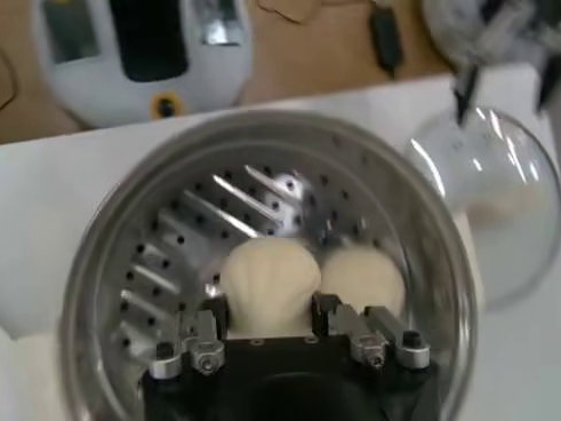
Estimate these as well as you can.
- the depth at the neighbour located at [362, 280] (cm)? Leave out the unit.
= 30.6
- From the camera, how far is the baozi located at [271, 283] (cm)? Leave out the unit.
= 22.0
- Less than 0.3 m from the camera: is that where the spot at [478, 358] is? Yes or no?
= No
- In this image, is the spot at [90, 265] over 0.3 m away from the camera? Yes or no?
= No
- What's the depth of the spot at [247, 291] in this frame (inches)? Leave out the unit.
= 8.6
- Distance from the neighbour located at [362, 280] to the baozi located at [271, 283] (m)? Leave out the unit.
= 0.112
